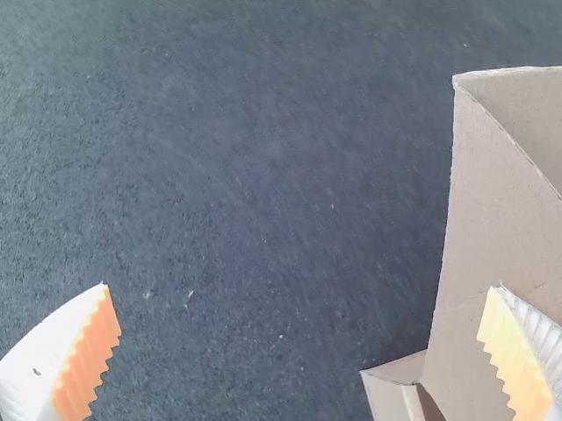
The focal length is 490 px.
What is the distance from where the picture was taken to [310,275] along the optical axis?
10.80 inches

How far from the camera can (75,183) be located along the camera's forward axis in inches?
10.77

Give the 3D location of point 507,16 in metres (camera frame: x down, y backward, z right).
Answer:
(-0.173, -0.344, 0.174)

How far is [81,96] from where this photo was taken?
0.947 feet

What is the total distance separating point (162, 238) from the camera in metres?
0.271

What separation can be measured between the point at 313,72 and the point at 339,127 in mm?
43

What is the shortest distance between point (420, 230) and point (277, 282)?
91mm

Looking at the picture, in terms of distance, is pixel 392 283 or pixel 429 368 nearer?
pixel 429 368

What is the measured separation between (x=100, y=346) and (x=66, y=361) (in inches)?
0.87

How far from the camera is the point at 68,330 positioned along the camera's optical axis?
4.07 inches

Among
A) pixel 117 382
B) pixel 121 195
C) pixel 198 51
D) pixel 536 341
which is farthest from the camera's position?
pixel 198 51

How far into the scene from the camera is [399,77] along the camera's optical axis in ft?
1.028

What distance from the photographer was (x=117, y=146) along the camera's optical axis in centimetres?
28.2

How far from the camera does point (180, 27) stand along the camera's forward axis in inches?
12.14

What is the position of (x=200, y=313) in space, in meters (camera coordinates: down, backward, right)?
(0.053, -0.263, -0.057)

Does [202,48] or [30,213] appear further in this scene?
[202,48]

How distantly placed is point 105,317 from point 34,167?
0.206 m

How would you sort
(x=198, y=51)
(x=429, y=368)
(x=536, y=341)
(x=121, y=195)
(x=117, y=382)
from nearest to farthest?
(x=536, y=341)
(x=429, y=368)
(x=117, y=382)
(x=121, y=195)
(x=198, y=51)

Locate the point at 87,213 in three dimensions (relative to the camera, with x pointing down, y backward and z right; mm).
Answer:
(-3, -270, -131)

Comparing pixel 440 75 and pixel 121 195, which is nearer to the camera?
pixel 121 195

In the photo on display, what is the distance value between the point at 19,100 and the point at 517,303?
33.0cm

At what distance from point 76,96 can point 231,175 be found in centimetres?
12.7

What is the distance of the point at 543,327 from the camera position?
106 millimetres
